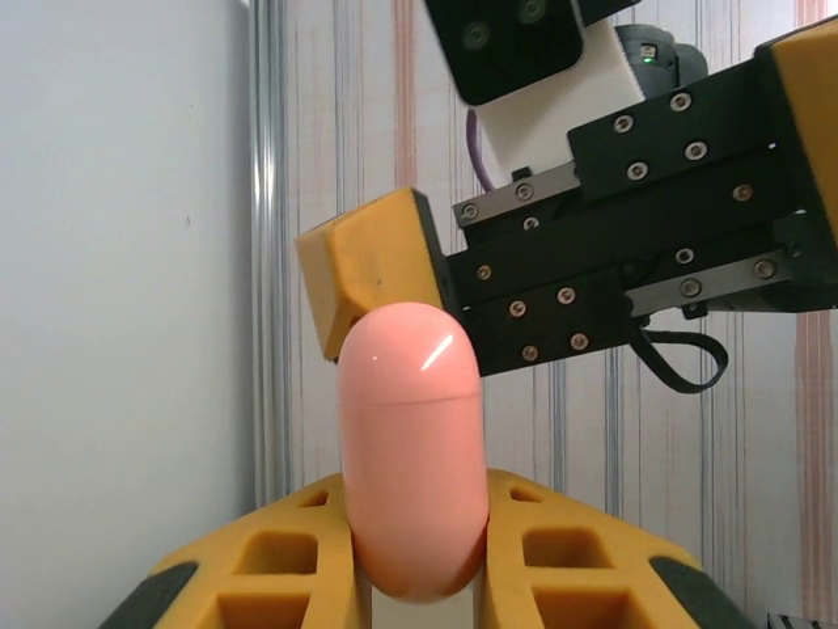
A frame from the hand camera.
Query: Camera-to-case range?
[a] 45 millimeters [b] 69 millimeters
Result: [b]
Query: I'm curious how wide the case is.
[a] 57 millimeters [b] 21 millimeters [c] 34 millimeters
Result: [b]
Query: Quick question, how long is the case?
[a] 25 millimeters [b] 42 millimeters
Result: [b]
